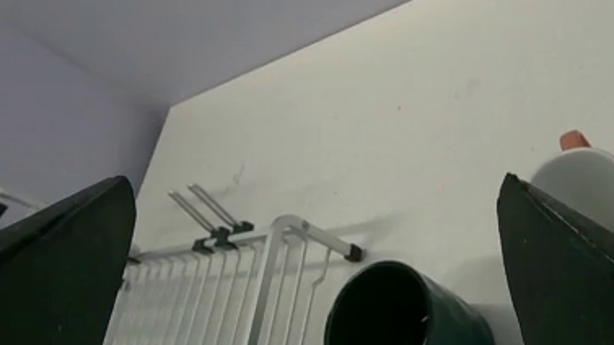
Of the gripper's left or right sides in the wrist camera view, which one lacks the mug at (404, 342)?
left

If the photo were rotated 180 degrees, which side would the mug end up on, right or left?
left

